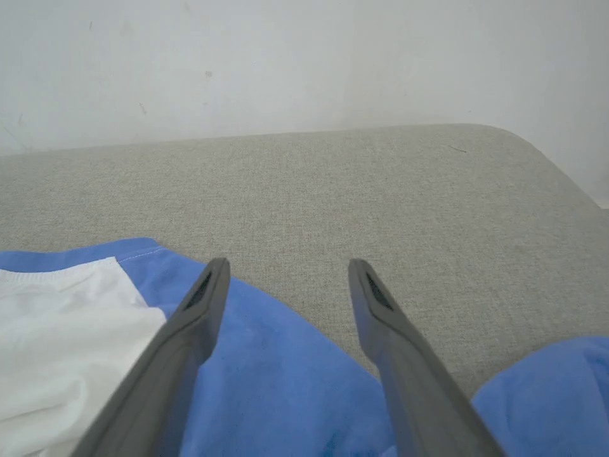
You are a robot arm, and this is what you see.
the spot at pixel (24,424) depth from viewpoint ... 16.3 centimetres
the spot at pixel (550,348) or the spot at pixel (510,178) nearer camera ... The spot at pixel (550,348)
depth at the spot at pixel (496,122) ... 57.8 centimetres
